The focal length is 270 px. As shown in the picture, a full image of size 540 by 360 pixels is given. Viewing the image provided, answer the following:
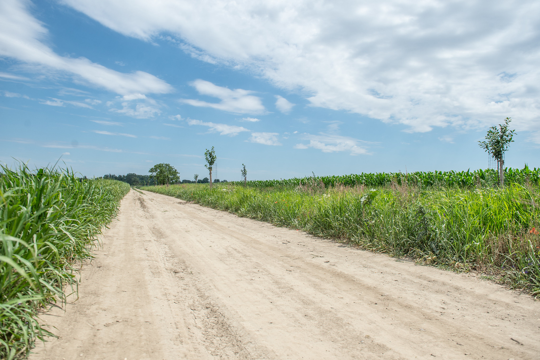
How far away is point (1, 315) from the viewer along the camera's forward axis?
2.13m

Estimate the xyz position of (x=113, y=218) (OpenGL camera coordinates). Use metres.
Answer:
(-5.63, -1.38, -9.81)

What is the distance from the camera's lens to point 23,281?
2469 millimetres

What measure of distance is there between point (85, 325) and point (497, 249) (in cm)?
551

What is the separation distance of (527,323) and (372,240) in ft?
10.1

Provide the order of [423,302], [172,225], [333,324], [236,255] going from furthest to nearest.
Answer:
[172,225], [236,255], [423,302], [333,324]

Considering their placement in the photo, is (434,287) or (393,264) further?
(393,264)

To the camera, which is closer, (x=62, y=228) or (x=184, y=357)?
(x=184, y=357)

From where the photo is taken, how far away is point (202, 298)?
3.38 meters

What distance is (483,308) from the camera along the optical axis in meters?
3.11

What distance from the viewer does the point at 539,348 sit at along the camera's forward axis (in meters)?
2.40

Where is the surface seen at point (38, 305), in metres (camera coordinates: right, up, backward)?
(-2.37, -1.28, -2.79)

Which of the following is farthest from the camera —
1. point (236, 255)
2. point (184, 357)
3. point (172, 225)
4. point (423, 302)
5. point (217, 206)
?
point (217, 206)

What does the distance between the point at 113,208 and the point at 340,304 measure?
993 cm

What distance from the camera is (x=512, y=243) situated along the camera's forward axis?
4.08m

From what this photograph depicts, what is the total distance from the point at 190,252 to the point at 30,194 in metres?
2.71

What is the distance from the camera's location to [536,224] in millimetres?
4156

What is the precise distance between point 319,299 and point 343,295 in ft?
1.13

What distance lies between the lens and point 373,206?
21.0ft

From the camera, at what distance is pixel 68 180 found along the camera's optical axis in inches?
240

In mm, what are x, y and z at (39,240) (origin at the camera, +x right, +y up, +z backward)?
(-2460, -641, -2912)

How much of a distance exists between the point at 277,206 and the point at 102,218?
536 centimetres

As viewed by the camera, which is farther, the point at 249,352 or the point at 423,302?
the point at 423,302
